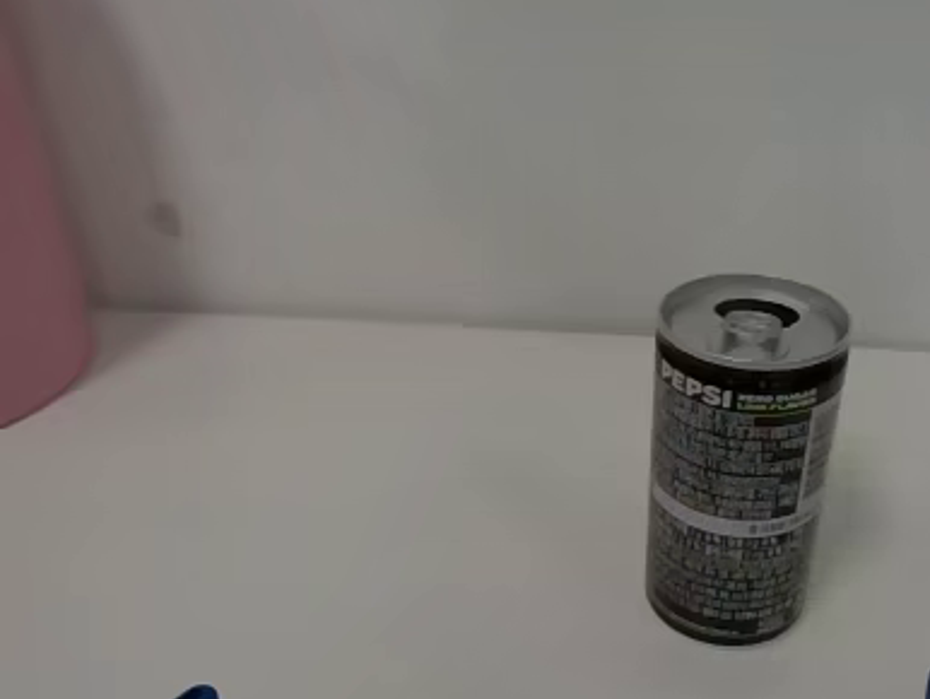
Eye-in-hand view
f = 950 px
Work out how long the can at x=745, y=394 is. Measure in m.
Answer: 0.111 m
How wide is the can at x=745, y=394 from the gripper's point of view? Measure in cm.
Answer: 4.8 cm
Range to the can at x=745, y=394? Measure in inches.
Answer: 9.7 in
